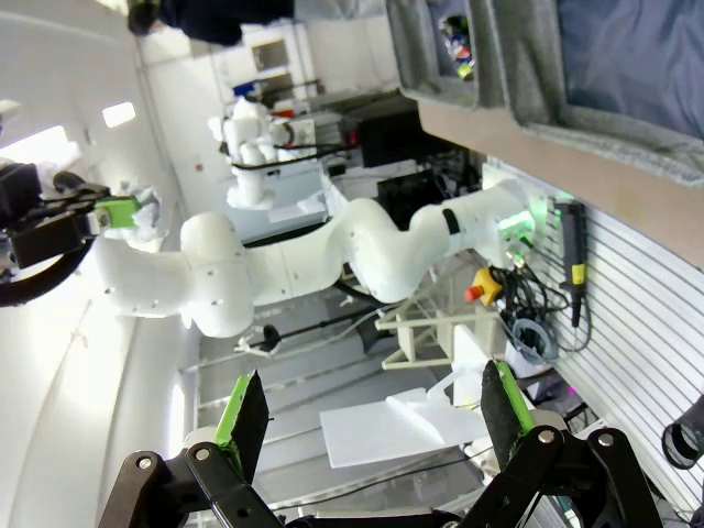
d(the spot at (689, 222), the spot at (143, 155)) (meters)	4.60
the spot at (143, 155) observed depth (meters)	3.89
the spot at (132, 345) camera range (meters)	2.66
the spot at (404, 44) z distance from camera (meters)	0.70
